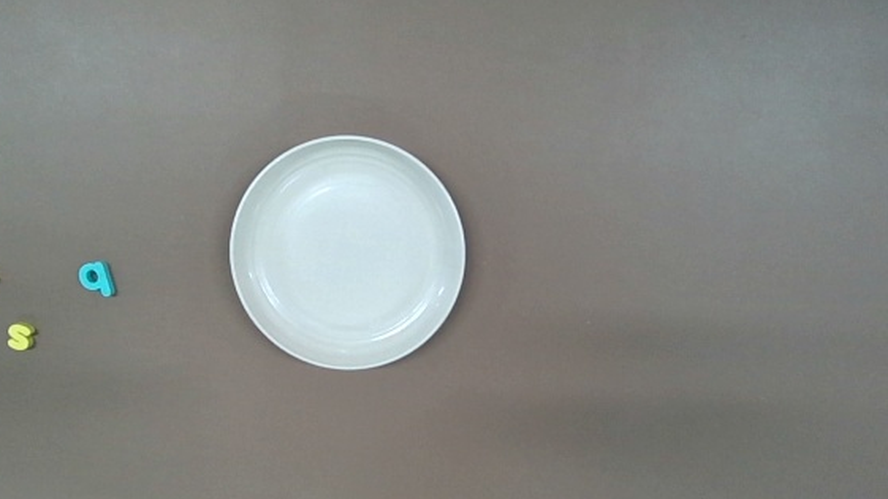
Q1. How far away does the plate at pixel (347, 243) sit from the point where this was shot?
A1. 21.1 inches.

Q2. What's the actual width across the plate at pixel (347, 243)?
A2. 7.9 inches.

